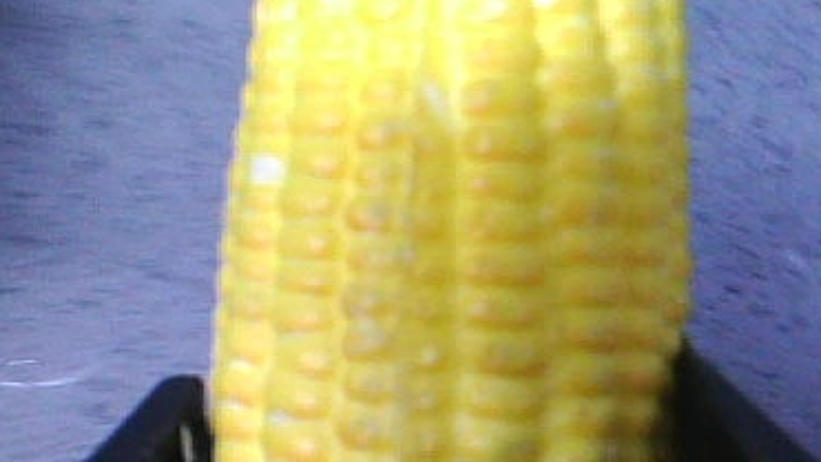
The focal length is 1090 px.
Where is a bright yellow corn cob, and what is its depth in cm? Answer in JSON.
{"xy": [456, 266], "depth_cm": 9.0}
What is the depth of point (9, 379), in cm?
29.6
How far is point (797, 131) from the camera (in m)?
0.316
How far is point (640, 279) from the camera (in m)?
0.096
